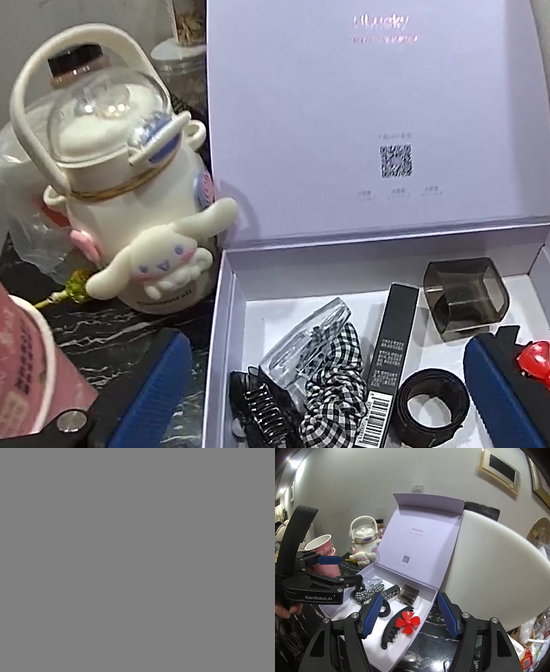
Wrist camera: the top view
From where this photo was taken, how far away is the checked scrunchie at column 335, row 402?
19.4 centimetres.
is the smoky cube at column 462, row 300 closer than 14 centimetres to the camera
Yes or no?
No.
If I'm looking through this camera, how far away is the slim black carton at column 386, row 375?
21.5 centimetres.
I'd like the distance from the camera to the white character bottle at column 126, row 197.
21.9 centimetres.
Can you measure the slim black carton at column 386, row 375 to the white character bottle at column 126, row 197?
17.2 centimetres.
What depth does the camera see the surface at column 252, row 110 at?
25.0 centimetres.
